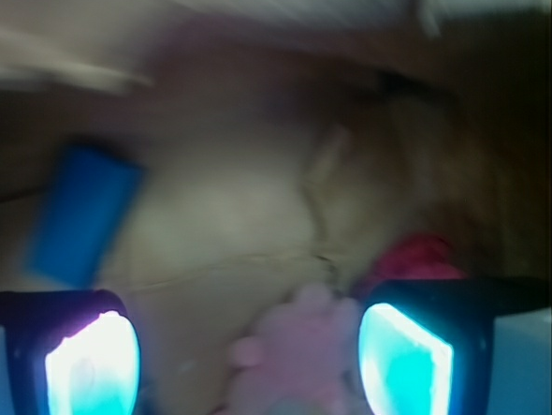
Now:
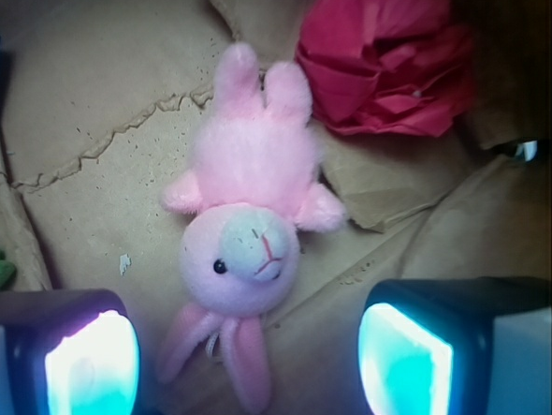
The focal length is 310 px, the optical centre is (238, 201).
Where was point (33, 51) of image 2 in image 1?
[165, 171]
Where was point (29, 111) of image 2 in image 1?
[152, 225]
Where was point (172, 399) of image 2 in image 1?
out of view
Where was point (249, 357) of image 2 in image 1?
out of view
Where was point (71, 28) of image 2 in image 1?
[201, 162]
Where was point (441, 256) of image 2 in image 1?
out of view
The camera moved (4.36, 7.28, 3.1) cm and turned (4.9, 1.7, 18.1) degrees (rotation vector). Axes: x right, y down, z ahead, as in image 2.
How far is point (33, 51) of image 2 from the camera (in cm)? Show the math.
Same point in image 1: (165, 171)
Lens distortion: too large to triangulate
Depth ~ 12.0 cm
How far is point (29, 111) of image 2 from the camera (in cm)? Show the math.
Same point in image 1: (152, 225)
Lens distortion: too large to triangulate
Depth ~ 11.6 cm
